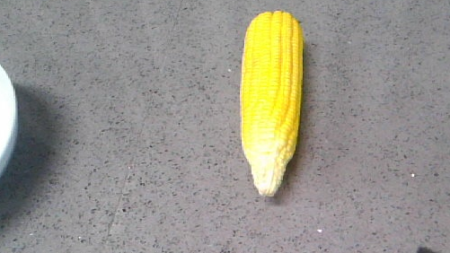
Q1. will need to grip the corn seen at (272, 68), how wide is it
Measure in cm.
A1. 4.5

